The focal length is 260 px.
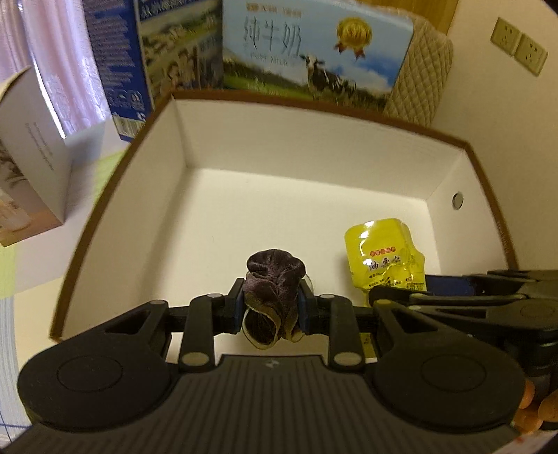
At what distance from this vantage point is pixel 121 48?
0.677 feet

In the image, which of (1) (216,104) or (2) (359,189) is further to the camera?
(2) (359,189)

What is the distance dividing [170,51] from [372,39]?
10.11 inches

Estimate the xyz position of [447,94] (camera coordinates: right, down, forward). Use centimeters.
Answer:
(54.5, -39.7, 60.3)

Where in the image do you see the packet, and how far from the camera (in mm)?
(383, 255), 174 mm

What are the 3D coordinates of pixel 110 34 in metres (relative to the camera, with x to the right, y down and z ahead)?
(-0.182, -0.210, 0.190)

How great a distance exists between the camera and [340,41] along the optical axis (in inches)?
10.75

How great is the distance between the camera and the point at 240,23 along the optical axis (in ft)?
0.992

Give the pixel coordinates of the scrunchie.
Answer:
[273, 279]

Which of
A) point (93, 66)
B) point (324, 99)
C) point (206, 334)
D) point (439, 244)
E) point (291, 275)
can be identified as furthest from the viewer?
point (93, 66)

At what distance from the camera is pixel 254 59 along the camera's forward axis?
0.347 metres

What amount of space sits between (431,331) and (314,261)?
0.197m

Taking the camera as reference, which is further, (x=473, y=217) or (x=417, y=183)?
(x=417, y=183)

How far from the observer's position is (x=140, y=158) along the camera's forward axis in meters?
0.197

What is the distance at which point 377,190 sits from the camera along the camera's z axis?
0.321 m

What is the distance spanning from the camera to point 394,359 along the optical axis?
56mm

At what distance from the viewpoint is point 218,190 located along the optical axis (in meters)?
0.305

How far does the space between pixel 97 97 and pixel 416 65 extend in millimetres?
1306

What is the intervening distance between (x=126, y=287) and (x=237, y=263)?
0.368 feet

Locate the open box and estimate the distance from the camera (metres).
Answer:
[464,167], 0.238 metres
